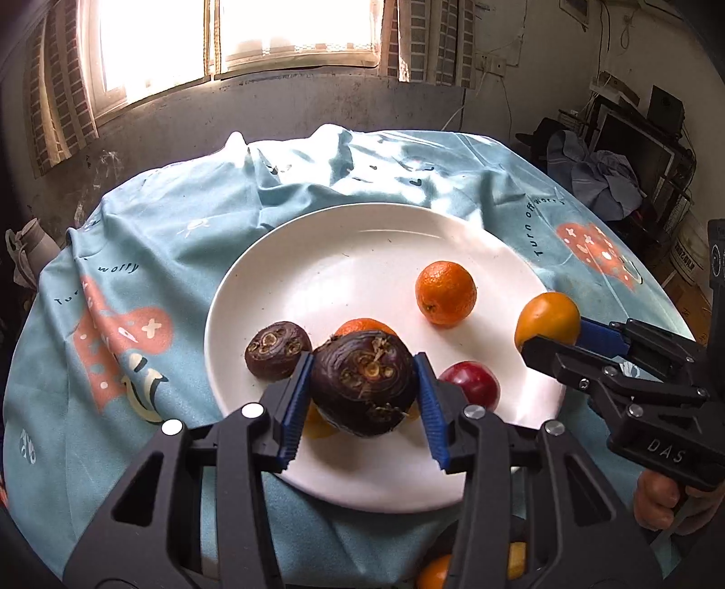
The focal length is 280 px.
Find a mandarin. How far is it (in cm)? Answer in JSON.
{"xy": [445, 292], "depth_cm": 17.7}
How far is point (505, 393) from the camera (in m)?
0.159
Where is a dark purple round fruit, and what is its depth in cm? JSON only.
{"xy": [363, 383], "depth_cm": 9.6}
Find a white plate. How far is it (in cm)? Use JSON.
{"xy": [363, 254], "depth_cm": 25.0}
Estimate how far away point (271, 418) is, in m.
0.076
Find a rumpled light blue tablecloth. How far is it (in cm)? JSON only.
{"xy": [136, 281], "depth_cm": 19.6}
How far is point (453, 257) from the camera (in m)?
0.253
